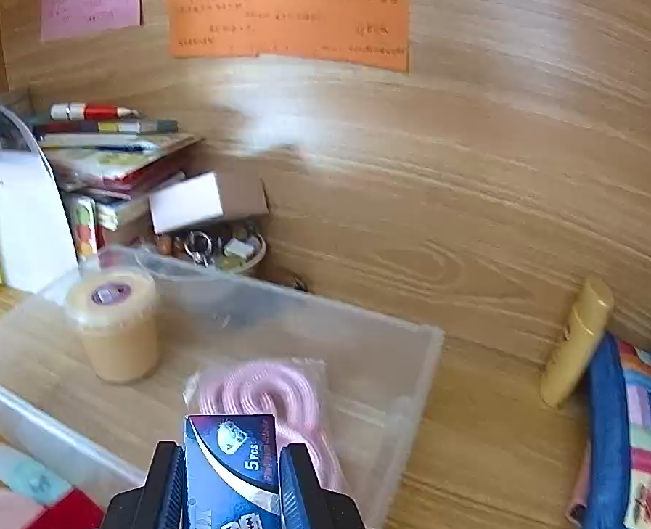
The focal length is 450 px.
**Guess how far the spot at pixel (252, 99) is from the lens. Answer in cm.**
Around 36.3 centimeters.

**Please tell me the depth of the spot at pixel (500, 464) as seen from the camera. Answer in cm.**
Depth: 26.9 centimeters.

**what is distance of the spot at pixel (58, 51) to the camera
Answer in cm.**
That's 39.4 centimeters.

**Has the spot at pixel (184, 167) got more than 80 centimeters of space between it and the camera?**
no

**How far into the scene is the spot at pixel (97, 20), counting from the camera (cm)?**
It's 36.4 centimeters away.

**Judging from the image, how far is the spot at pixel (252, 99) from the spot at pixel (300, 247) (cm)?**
Estimated: 13.7 centimeters.

